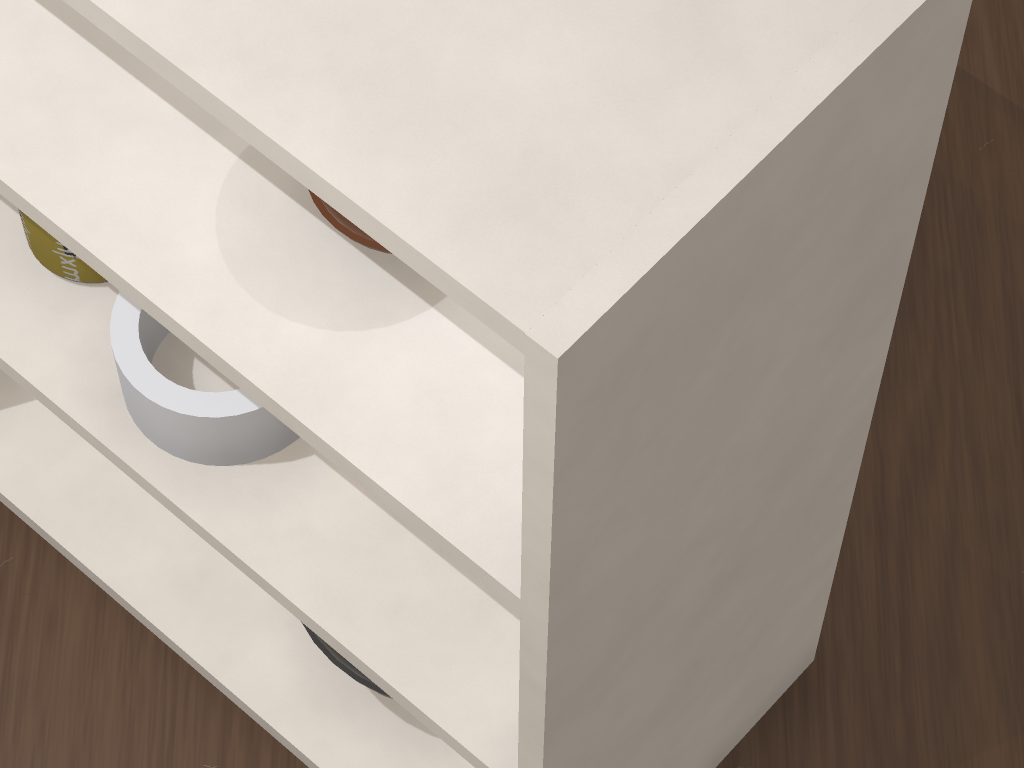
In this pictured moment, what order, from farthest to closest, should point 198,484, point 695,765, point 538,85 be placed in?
point 695,765 > point 198,484 > point 538,85

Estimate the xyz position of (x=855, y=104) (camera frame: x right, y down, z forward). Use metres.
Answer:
(0.122, -0.099, 0.975)

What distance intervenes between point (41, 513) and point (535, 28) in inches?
26.49

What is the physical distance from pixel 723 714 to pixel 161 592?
1.061 ft

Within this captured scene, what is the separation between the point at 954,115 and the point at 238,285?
2.258 feet

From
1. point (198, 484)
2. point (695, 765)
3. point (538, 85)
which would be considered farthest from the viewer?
point (695, 765)

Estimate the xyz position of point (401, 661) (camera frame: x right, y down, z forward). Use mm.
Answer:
(-51, 129, 1279)

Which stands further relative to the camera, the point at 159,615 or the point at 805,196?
the point at 159,615

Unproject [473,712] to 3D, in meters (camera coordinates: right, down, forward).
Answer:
(-0.018, 0.151, 1.266)

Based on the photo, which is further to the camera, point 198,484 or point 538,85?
point 198,484

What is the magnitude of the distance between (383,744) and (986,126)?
1.805ft

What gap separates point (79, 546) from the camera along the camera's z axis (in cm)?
153.3

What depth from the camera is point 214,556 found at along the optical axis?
1.53 m

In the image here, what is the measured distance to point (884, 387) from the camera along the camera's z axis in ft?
5.26

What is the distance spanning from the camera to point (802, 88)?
947 millimetres

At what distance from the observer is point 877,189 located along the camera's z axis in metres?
1.06

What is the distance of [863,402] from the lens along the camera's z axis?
1.25 m

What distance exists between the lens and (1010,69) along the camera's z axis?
1717mm

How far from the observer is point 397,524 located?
1.31 m

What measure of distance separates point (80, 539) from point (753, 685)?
38.7 cm

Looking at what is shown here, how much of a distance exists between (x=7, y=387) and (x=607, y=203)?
73.7cm

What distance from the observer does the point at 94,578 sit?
1532 millimetres
